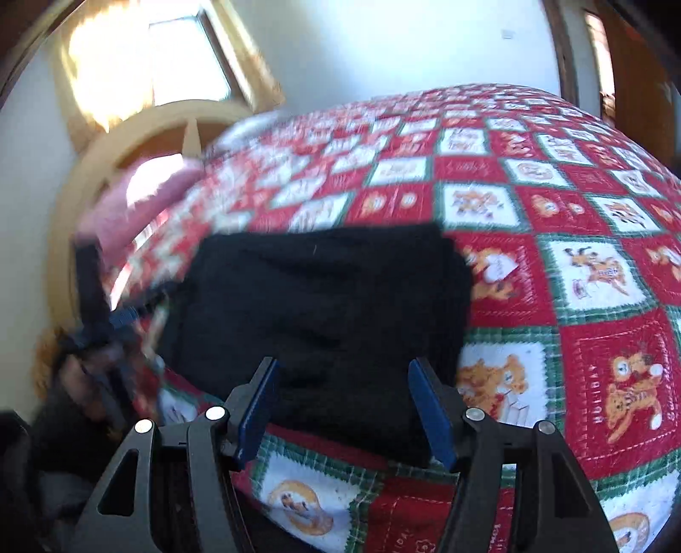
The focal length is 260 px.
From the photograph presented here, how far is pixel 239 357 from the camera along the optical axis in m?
0.195

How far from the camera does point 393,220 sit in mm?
262

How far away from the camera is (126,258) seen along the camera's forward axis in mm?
611

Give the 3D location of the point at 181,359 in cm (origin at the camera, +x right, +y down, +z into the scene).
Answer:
(-16.4, 6.8, 22.4)

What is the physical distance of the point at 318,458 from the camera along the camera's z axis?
15.1 cm

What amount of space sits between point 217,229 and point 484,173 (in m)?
0.439

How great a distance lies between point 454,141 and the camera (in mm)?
387

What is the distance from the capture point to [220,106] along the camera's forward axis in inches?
52.09

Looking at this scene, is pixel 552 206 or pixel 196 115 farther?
pixel 196 115

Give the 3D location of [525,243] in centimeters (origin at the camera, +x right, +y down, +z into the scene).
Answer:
(15.8, -4.3, 18.6)

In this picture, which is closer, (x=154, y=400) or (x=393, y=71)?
(x=154, y=400)

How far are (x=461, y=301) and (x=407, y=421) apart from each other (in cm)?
8.3

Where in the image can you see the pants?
(328, 297)

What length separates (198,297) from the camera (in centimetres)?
26.1

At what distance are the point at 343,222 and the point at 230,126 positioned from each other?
173.5cm

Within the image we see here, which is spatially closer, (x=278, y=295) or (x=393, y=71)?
(x=278, y=295)

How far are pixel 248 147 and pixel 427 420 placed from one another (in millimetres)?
1295

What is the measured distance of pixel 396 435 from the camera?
118mm
